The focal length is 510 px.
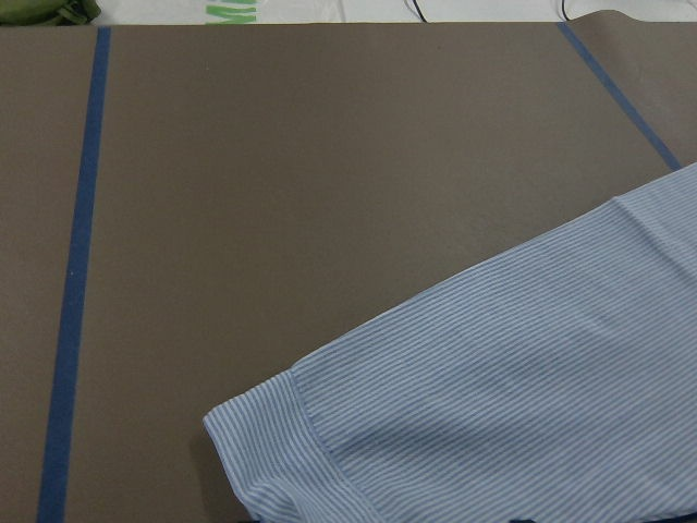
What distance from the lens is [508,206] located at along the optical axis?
12.80 inches

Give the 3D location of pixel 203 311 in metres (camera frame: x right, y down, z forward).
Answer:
(-0.074, 0.024, 0.256)

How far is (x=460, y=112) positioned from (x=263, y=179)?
0.528 feet

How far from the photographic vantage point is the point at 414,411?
9.19 inches

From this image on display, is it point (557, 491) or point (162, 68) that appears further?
point (162, 68)

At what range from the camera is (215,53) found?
1.259 ft

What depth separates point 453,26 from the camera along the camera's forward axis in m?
0.448

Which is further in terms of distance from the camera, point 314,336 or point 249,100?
point 249,100

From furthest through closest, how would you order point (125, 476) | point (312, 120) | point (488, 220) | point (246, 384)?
1. point (312, 120)
2. point (488, 220)
3. point (246, 384)
4. point (125, 476)

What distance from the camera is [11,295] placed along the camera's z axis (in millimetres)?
248

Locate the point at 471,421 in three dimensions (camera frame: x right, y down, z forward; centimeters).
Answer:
(5.7, 7.3, 23.5)

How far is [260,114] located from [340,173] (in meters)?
0.075

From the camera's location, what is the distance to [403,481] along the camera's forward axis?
0.216 m

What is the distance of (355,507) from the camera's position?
204 millimetres

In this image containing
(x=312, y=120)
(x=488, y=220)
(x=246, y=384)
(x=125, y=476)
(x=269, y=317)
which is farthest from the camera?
(x=312, y=120)

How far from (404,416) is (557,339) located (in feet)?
0.317

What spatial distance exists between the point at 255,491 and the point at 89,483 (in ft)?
0.223

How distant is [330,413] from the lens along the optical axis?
0.754 ft

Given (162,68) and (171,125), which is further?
(162,68)

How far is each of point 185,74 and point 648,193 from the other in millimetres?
335

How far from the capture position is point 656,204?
0.341 meters

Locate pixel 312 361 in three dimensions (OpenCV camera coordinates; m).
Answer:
(-0.018, 0.047, 0.244)

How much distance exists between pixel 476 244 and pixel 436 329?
67mm
